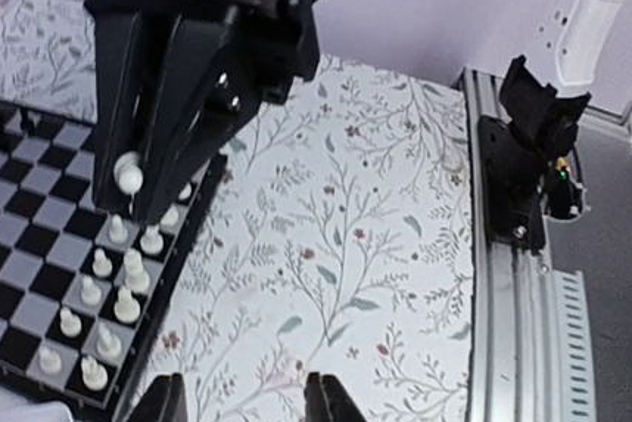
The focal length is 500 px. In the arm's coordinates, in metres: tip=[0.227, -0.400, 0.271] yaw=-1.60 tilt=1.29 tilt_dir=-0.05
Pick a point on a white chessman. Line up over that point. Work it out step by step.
White chessman: pixel (99, 261)
Spot straight below the gripper: below the picture
Error right in the picture ≈ -0.099 m
Error up in the picture ≈ 0.186 m
Picture right, in the arm's axes = (cos(yaw), sin(yaw)) = (cos(-1.60), sin(-1.60)) = (-0.029, -1.000)
Picture up, in the arm's axes = (-sin(yaw), cos(yaw)) = (1.000, -0.029)
Move = error right × picture right + error up × picture up = -0.099 × (-0.029, -1.000) + 0.186 × (1.000, -0.029) = (0.189, 0.094) m
Goal = tip + move = (0.227, -0.400) + (0.189, 0.094) = (0.416, -0.306) m
Distance to move = √(0.189² + 0.094²) = 0.211 m
Lined up before moving (within 0.02 m)? 0.211 ≥ 0.02, so no
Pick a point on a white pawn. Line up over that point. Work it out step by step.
White pawn: pixel (125, 306)
Spot straight below the gripper: below the picture
Error right in the picture ≈ -0.072 m
Error up in the picture ≈ 0.149 m
Picture right, in the arm's axes = (cos(yaw), sin(yaw)) = (cos(-1.60), sin(-1.60)) = (-0.029, -1.000)
Picture up, in the arm's axes = (-sin(yaw), cos(yaw)) = (1.000, -0.029)
Move = error right × picture right + error up × picture up = -0.072 × (-0.029, -1.000) + 0.149 × (1.000, -0.029) = (0.151, 0.068) m
Goal = tip + move = (0.227, -0.400) + (0.151, 0.068) = (0.378, -0.332) m
Distance to move = √(0.151² + 0.068²) = 0.166 m
Lined up before moving (within 0.02 m)? 0.166 ≥ 0.02, so no
